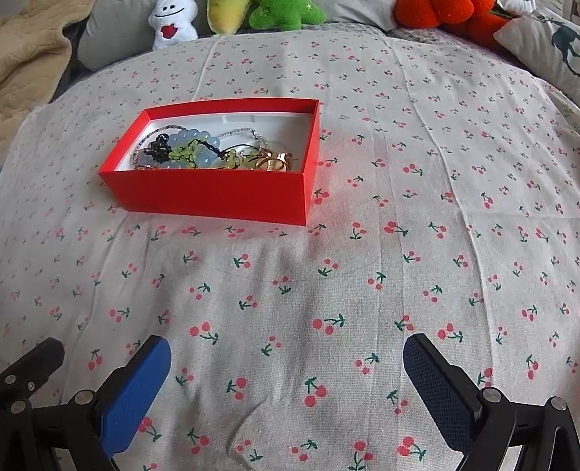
**So how far away from us is the spot at x=405, y=245 in this picture?**
It's about 186 mm away.

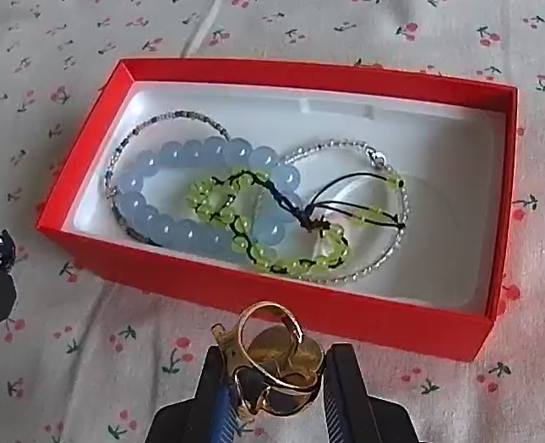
**So how far away from us is the spot at x=142, y=343 in this picture?**
It's about 217 mm away.

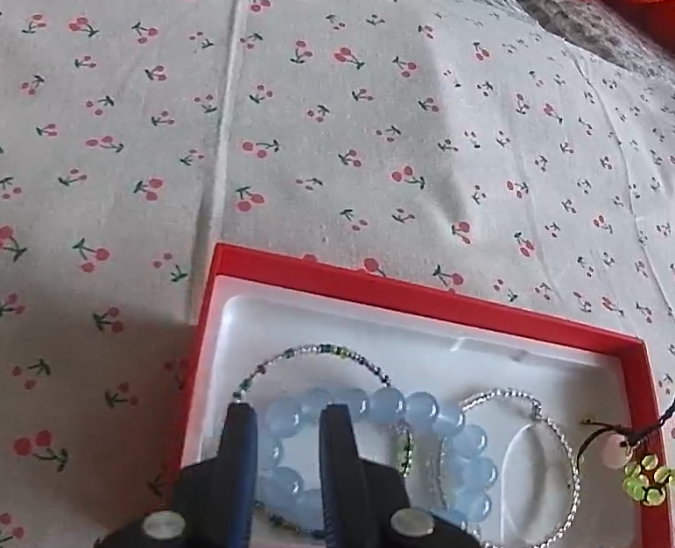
**So how far away from us is the spot at x=398, y=242 in this picture?**
It's about 248 mm away.

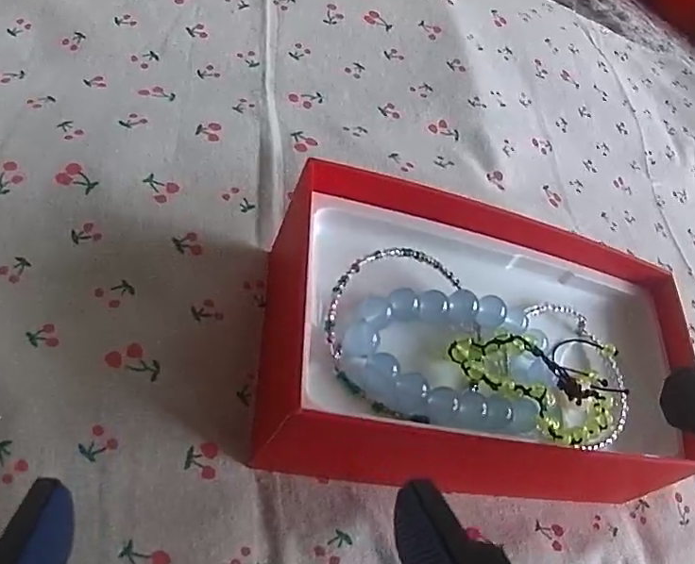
**So how far away from us is the spot at x=5, y=113 in this picture?**
It's about 224 mm away.

